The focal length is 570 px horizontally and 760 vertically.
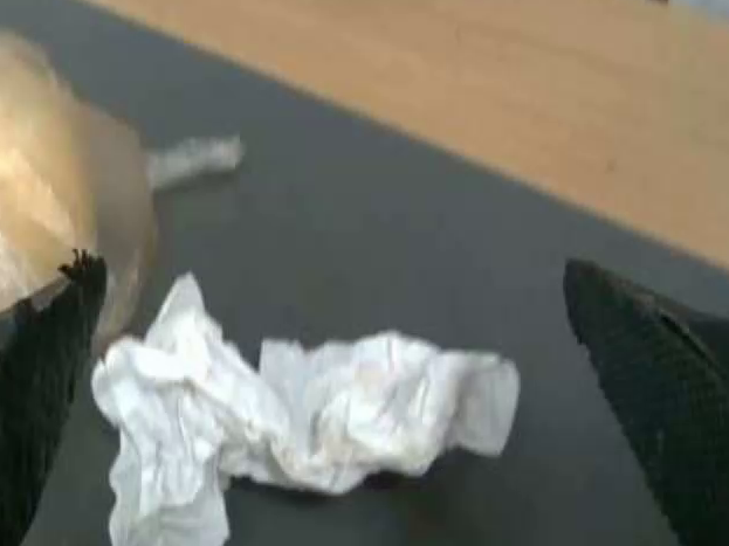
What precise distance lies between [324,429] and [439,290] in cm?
8.2

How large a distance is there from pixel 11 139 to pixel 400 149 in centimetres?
16.5

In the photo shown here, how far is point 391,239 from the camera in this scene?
226mm

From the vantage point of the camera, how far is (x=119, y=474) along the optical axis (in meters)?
0.13

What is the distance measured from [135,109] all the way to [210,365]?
0.15 meters

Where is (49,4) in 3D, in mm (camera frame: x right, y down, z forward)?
(-178, -114, 303)

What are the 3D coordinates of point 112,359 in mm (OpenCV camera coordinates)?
(-65, 17, 141)

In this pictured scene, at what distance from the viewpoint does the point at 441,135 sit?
0.918ft

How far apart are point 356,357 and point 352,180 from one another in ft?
0.28

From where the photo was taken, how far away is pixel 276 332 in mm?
189

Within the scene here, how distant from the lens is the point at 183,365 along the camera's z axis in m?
0.14

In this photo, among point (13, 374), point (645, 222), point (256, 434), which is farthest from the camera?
point (645, 222)

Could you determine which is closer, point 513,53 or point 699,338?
point 699,338

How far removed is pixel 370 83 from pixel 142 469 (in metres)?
0.21

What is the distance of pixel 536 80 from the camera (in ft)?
1.07

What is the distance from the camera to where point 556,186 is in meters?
0.27

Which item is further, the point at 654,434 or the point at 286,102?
the point at 286,102

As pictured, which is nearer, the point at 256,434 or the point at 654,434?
the point at 654,434

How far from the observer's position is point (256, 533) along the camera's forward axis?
0.477 ft

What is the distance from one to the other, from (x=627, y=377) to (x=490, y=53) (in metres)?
0.26

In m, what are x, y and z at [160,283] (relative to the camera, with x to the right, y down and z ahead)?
(-0.071, 0.003, 0.191)

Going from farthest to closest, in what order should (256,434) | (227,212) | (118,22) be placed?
(118,22) > (227,212) > (256,434)

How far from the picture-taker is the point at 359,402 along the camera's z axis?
152mm
